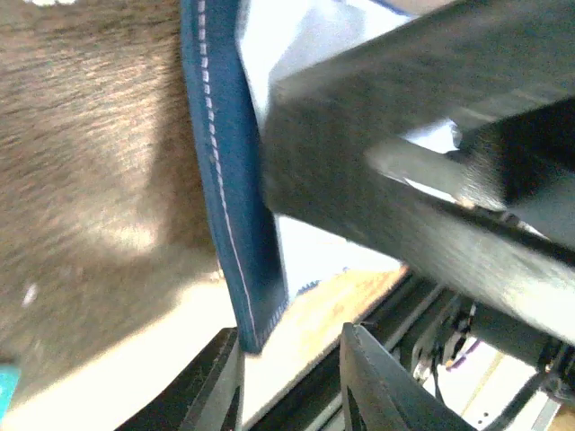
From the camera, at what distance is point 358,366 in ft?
0.262

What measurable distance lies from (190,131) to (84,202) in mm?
30

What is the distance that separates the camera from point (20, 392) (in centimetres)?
8.2

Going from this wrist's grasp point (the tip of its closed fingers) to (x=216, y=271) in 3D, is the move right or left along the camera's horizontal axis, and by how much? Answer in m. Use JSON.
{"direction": "left", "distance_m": 0.024}

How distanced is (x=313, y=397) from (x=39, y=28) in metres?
0.187

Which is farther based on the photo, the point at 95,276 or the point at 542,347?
the point at 542,347

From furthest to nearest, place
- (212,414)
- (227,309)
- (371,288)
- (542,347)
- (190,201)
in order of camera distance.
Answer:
(542,347), (371,288), (227,309), (190,201), (212,414)

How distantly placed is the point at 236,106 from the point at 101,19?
34 millimetres

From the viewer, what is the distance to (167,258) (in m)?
0.097

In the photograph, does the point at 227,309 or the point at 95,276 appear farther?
the point at 227,309

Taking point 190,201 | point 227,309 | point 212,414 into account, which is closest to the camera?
point 212,414

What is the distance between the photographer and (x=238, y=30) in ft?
0.283

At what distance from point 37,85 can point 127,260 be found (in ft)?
0.142

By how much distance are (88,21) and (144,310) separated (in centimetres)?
7.0

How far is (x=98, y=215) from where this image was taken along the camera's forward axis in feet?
0.265

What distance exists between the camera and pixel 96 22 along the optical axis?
69mm

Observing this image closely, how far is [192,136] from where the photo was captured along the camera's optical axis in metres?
0.090

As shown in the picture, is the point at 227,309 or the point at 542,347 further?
the point at 542,347

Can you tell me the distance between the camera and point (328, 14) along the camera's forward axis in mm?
104

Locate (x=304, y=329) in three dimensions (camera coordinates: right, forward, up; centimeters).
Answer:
(0.6, 15.6, -4.9)

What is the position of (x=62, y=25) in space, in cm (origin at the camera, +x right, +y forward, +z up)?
(-4.3, 6.5, 3.6)

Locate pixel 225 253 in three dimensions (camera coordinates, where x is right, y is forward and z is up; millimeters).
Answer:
(-18, 95, -9)

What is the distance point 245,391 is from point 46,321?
86 millimetres

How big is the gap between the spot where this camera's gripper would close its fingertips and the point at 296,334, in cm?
5.9

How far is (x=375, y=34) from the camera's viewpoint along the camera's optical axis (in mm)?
121

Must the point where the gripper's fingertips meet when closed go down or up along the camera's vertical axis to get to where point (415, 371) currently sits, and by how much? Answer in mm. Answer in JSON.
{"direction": "down", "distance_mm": 75}

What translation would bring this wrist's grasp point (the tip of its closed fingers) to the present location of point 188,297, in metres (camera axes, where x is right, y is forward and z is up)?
(-0.032, 0.011, 0.011)
